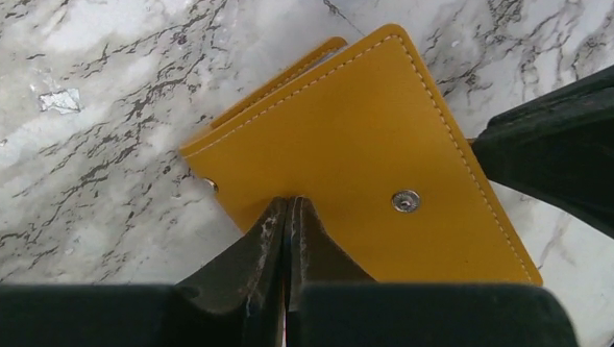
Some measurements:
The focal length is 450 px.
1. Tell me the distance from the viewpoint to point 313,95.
about 13 cm
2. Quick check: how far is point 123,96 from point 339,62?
about 7 cm
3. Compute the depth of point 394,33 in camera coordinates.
about 12 cm
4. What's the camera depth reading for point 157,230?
about 16 cm
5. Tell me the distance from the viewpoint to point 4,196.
about 14 cm
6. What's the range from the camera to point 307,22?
about 16 cm
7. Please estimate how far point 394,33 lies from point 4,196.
about 13 cm
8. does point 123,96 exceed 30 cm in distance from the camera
nope
